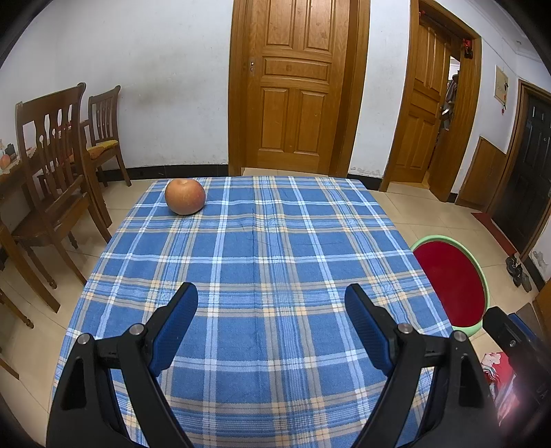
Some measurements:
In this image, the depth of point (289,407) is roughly 14.8 centimeters.
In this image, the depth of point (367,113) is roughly 132.6 centimeters.
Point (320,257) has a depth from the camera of 30.9 centimeters.
